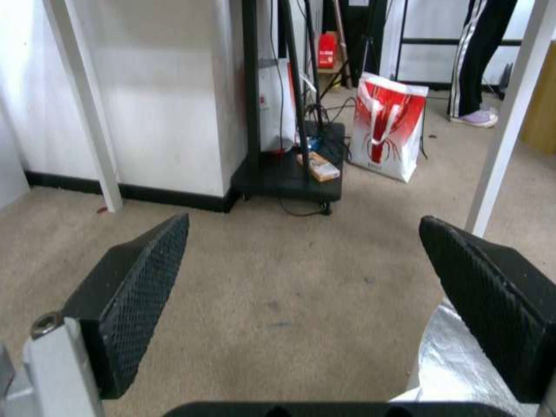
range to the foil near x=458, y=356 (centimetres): 31
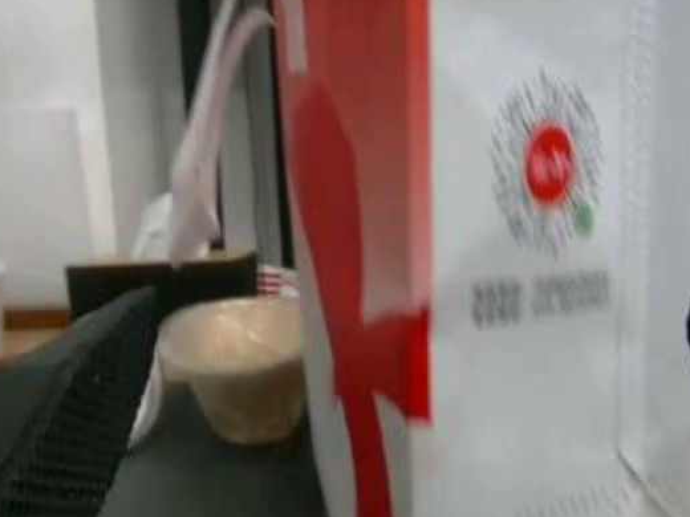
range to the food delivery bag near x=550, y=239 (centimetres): 20
